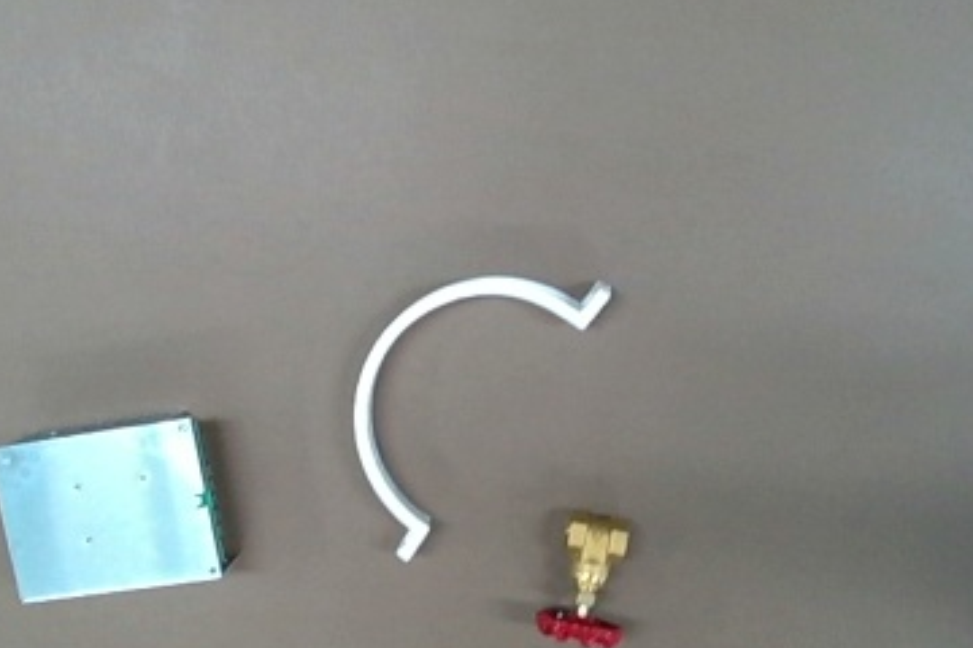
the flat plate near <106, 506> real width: 134 millimetres
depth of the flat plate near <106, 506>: 625 millimetres
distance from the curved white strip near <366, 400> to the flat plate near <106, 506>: 168 millimetres
